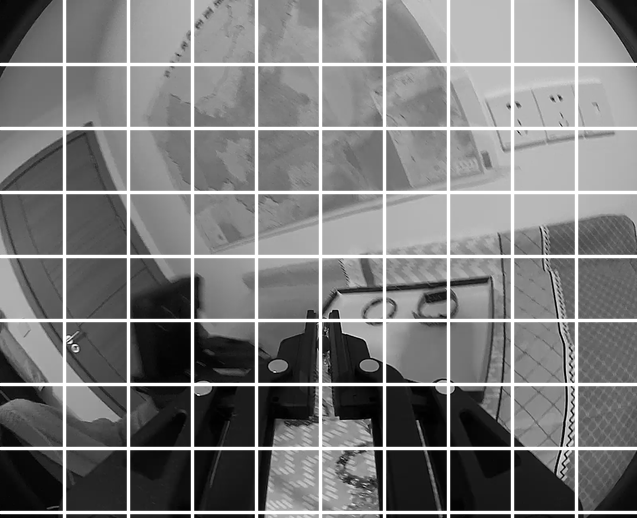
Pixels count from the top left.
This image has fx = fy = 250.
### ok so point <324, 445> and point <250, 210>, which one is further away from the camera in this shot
point <250, 210>

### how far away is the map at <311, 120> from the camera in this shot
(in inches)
16.5 inches

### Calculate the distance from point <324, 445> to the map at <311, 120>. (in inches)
20.8 inches

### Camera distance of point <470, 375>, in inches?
8.9 inches

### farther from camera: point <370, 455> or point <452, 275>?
point <452, 275>

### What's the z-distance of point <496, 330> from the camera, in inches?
10.0 inches

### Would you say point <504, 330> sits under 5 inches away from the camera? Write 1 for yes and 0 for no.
0

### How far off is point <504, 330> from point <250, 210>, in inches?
25.4 inches

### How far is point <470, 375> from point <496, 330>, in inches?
3.0 inches

